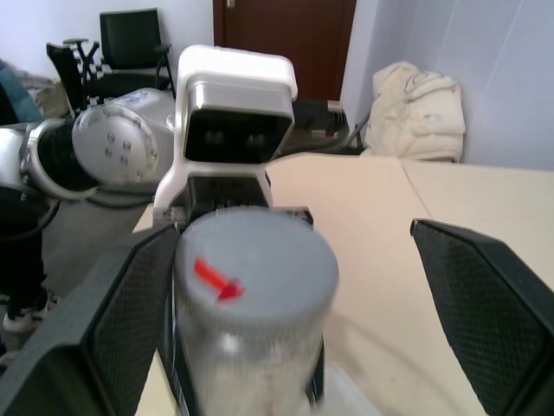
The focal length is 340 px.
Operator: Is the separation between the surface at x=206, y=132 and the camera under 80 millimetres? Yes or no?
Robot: No.
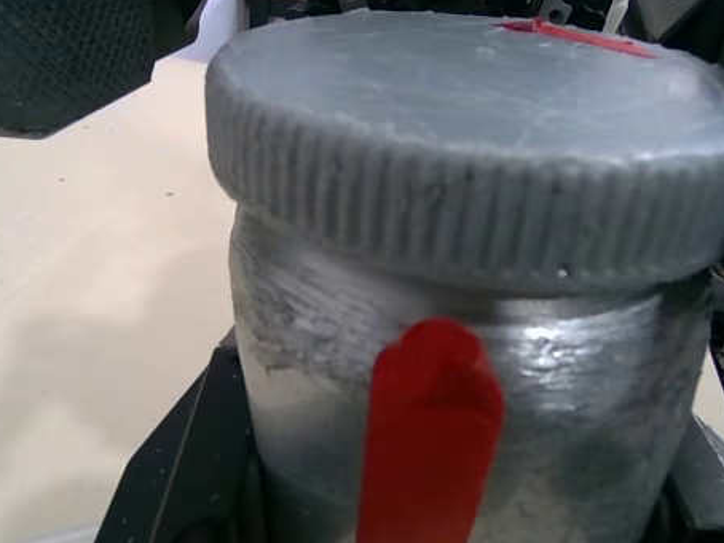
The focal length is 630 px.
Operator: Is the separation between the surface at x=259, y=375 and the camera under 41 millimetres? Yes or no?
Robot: No.
